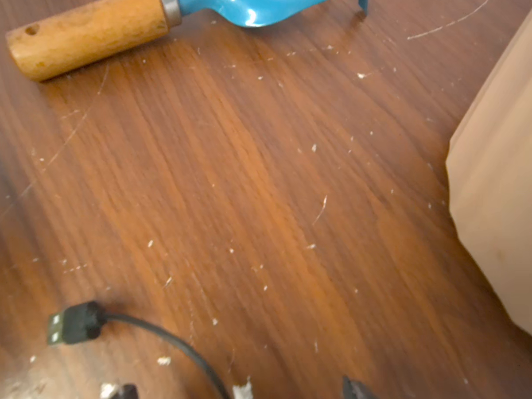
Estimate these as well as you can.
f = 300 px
How far off is the black plug from whoever took this picture in centimetres? -> That's 11.6 cm.
What is the true length of the black plug, not its size in pixels in centimetres? -> Roughly 2.4 cm.
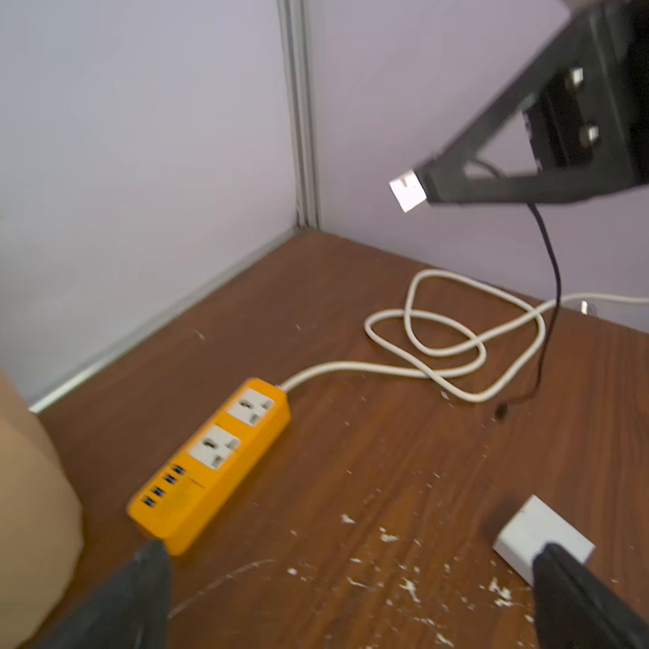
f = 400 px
How far off is the white charger cube from whoever took this picture in centimetres? -> That's 30.7 cm.
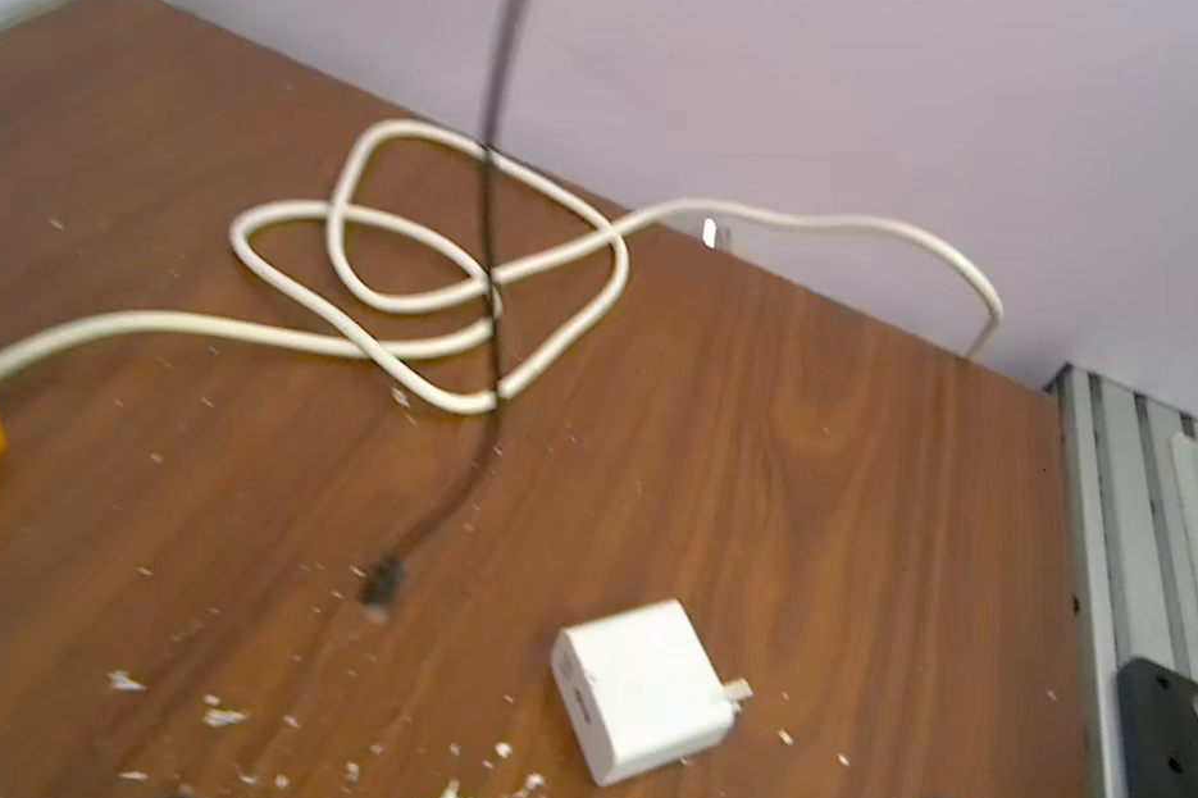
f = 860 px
How far off is the white charger cube from whoever took this picture in centimetres? -> That's 31.5 cm.
